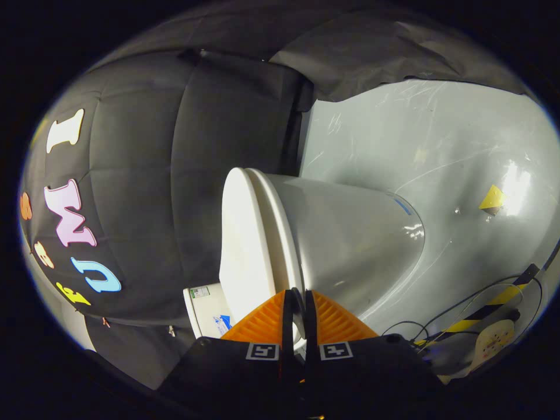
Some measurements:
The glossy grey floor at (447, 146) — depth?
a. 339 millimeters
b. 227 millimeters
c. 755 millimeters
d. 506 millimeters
b
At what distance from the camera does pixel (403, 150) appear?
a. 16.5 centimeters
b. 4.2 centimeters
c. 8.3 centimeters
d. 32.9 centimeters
d
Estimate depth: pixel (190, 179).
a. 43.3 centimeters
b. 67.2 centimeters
b
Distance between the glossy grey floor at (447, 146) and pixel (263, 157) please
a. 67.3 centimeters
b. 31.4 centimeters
a
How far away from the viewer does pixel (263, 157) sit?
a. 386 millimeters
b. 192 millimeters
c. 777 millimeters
c
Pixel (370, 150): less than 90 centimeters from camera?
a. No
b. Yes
b
